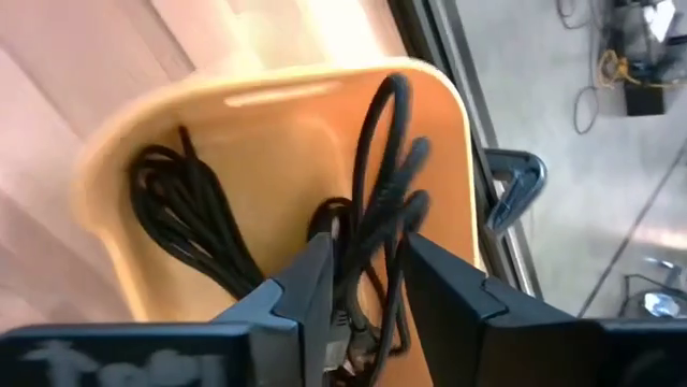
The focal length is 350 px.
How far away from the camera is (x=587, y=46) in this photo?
2.122 metres

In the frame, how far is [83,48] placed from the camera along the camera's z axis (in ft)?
0.456

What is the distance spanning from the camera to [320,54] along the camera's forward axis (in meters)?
0.197

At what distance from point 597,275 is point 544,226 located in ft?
3.084

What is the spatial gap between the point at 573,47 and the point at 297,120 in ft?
8.039

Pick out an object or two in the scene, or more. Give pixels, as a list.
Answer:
- black cable (370, 215)

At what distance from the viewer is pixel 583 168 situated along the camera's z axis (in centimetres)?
225.5

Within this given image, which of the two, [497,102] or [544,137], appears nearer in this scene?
[497,102]

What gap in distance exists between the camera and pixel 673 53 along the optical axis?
7.972ft

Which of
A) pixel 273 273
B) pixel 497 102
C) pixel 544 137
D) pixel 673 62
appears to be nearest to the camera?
pixel 273 273

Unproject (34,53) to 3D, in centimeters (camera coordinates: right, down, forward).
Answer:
(-11.6, -5.2, 13.1)

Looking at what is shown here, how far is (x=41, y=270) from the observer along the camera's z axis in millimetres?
139

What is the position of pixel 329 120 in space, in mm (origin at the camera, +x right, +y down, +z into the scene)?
(-7, -39, 193)

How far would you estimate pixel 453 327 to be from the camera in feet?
0.246

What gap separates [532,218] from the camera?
1983 mm

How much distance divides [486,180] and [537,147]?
1941mm

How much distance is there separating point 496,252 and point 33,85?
0.301m

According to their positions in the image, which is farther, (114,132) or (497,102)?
(497,102)
